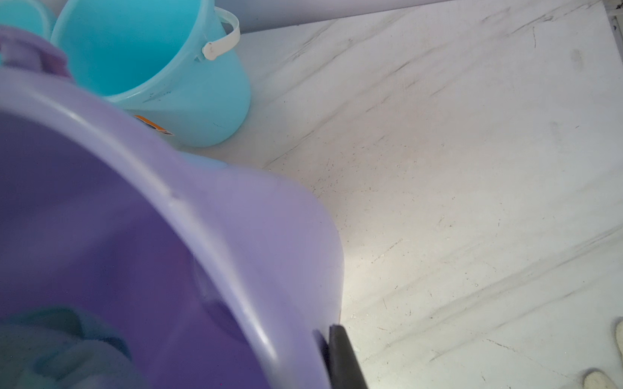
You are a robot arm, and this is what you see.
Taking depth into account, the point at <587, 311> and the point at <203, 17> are 55.6 centimetres apart.
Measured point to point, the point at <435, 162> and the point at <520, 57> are 20.9 centimetres apart.
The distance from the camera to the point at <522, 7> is 40.5 centimetres.
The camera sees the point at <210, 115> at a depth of 38.1 centimetres.
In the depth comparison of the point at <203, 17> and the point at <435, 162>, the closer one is the point at <203, 17>.
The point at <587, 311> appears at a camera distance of 30.0 centimetres.
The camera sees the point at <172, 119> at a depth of 34.3 centimetres.
